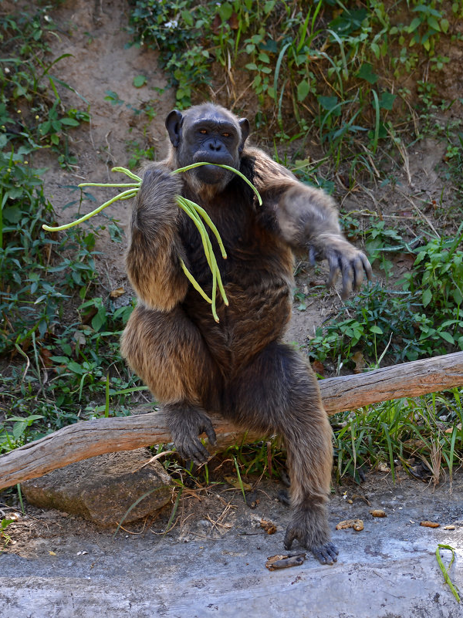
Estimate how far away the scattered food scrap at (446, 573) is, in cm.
372.9
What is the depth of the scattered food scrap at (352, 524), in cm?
445.7
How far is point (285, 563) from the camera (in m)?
3.898
